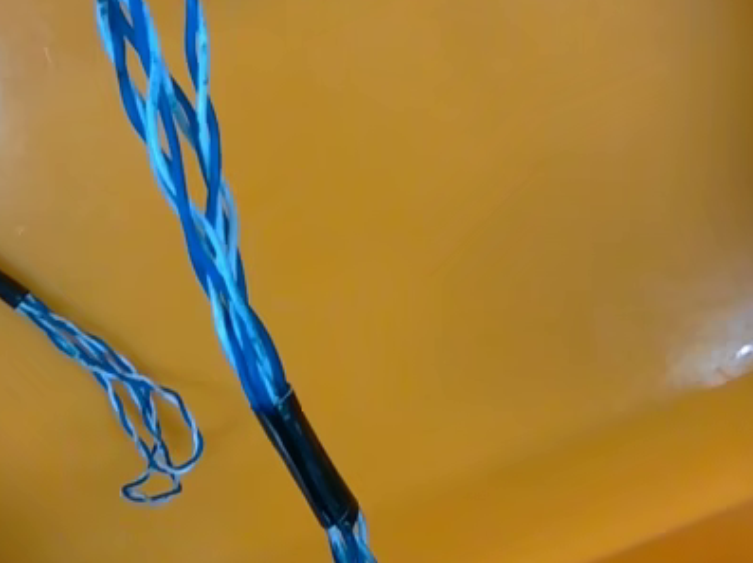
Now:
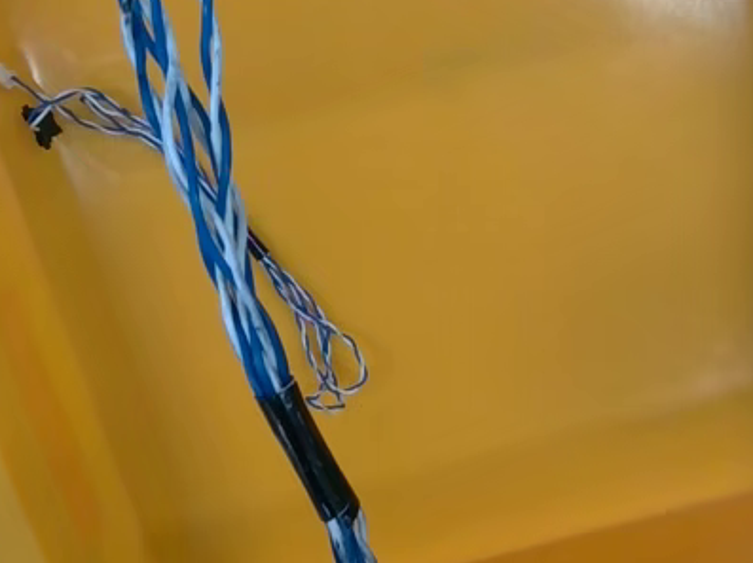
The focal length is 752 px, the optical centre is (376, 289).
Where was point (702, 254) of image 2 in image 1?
[666, 195]
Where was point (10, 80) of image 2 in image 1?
out of view
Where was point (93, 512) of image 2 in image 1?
out of view
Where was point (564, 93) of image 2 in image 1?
out of view
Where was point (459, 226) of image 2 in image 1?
[302, 212]
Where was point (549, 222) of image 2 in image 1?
[433, 185]
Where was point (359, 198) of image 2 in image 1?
[143, 195]
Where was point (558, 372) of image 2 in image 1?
[484, 387]
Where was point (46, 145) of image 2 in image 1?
out of view
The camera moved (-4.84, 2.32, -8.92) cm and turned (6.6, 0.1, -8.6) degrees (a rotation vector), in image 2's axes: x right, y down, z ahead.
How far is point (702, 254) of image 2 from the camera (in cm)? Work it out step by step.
In image 1: (666, 195)
Lens distortion: small
With the camera's turn undone = (666, 195) rotated by (-6.6, -0.1, 8.6) degrees = (667, 326)
Parallax in y = 326 - 254 = 72 px
Pixels from centre = 326 - 289 = 37 px
Depth = (focal length * move down - pixels from centre * move ahead) / parallax = (752 * 2.32 - 37 * (-8.92)) / 72 = (1744.64 - (-330.04)) / 72 = 2074.68 / 72 = 28.8 cm
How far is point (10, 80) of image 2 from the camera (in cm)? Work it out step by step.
In image 1: out of view, so can't triangulate
Depth by eye ~ 25.1 cm
